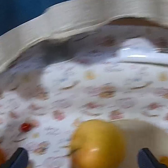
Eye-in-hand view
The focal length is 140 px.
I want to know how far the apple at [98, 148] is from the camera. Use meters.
0.162 meters
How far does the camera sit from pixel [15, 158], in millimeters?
79 millimeters
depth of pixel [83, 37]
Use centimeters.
34.9 centimeters
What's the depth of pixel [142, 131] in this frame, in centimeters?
25.2 centimeters
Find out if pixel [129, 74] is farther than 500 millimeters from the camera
No
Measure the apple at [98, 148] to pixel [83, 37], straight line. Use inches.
10.8 inches
